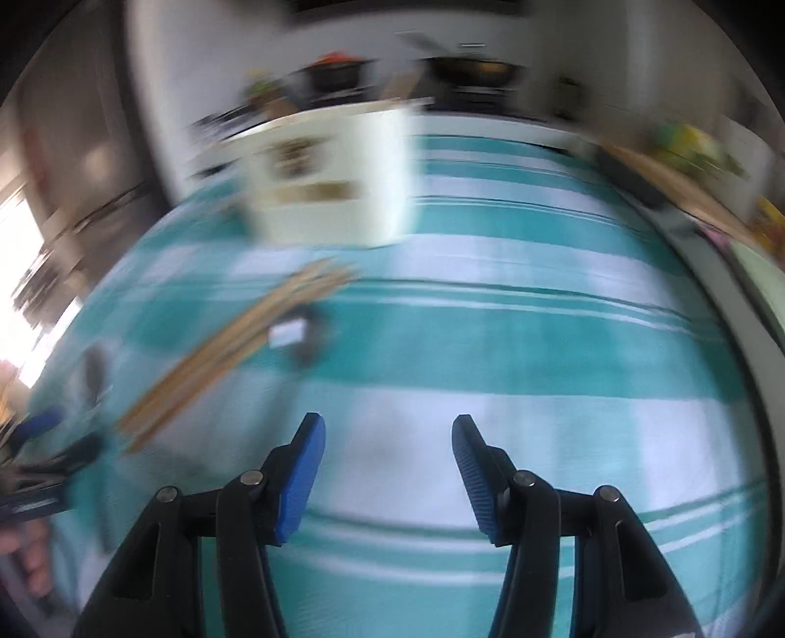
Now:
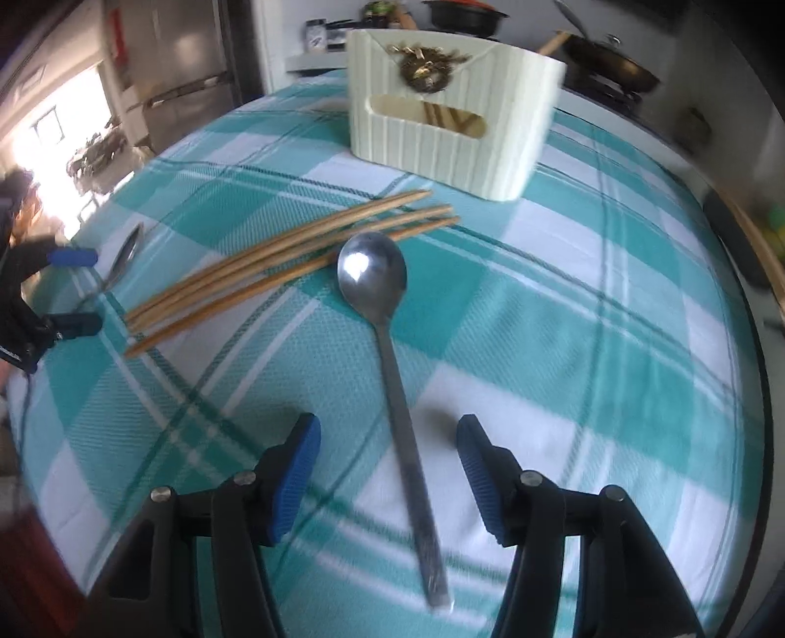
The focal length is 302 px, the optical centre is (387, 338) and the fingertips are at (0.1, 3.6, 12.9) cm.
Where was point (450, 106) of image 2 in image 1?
[327, 181]
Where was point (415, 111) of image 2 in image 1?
[302, 194]
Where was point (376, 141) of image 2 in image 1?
[280, 228]
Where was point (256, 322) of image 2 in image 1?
[226, 399]
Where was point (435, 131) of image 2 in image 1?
[324, 206]
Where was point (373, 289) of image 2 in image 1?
[306, 347]
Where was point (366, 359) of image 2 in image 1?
[317, 401]
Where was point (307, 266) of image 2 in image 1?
[252, 346]
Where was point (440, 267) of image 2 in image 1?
[355, 315]
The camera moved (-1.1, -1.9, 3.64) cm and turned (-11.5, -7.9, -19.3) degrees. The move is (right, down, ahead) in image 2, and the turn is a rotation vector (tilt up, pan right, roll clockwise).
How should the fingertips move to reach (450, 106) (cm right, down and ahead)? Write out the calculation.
In image 1: (327, 181)
Lens distortion: too large to triangulate
Depth by eye ≈ 15.5 cm
Right of the camera ≈ 4.3 cm
Down from the camera ≈ -15.7 cm
From the fingertips = (right, down, depth) − fingertips = (4.3, -15.7, 15.5) − (0.1, 3.6, 12.9) = (4.2, -19.3, 2.6) cm
Would the fingertips close on that exact spot? no
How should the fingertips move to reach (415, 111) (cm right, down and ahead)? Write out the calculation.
In image 1: (302, 194)
Lens distortion: too large to triangulate
Depth by eye ≈ 17.2 cm
Right of the camera ≈ 2.1 cm
Down from the camera ≈ -16.5 cm
From the fingertips = (right, down, depth) − fingertips = (2.1, -16.5, 17.2) − (0.1, 3.6, 12.9) = (2.0, -20.1, 4.3) cm
Would the fingertips close on that exact spot? no
